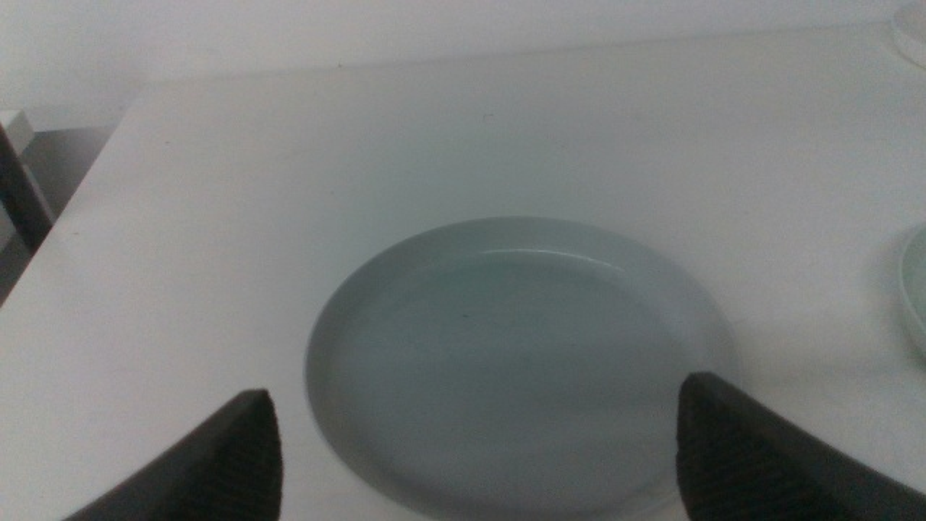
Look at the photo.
If we only count the gripper's forward direction, how far is the grey-blue bowl at x=505, y=361 from the fingertips (centimetres)? Number only.
16.9
In which direction and by how much should the end effector translate sideways to align with the grey-blue bowl at x=505, y=361 (centimetres)? Number only. Count left as positive.
-1.6
